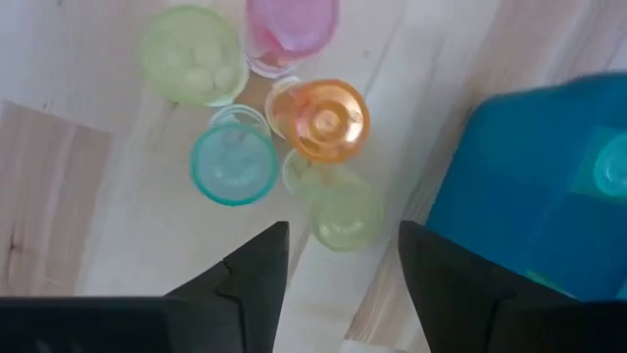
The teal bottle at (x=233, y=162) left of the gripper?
yes
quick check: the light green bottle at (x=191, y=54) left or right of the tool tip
left
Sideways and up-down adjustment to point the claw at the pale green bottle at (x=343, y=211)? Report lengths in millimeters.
left: 3 mm / up: 15 mm
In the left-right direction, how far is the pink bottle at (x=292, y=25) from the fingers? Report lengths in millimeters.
left: 16 mm
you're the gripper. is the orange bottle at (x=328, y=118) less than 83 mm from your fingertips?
yes
